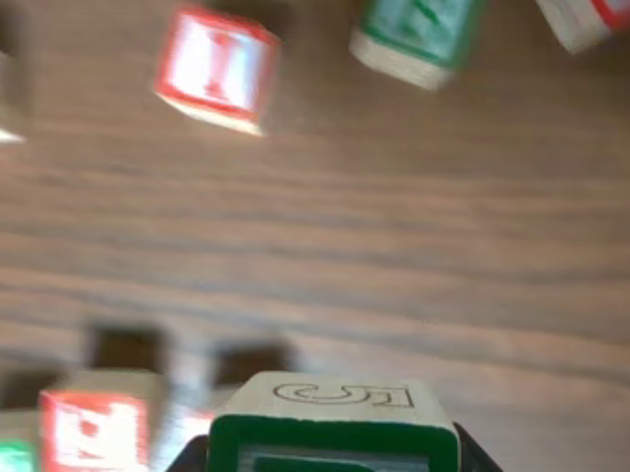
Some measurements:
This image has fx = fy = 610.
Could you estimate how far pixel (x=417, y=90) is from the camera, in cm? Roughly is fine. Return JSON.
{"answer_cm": 23}
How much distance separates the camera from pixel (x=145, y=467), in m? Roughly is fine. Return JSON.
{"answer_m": 0.20}
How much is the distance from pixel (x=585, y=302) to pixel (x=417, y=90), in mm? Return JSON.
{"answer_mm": 102}
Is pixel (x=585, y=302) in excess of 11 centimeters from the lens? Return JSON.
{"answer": true}
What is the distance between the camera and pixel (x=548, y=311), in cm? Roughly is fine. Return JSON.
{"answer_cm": 23}
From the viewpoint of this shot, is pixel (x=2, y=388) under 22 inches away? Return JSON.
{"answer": true}
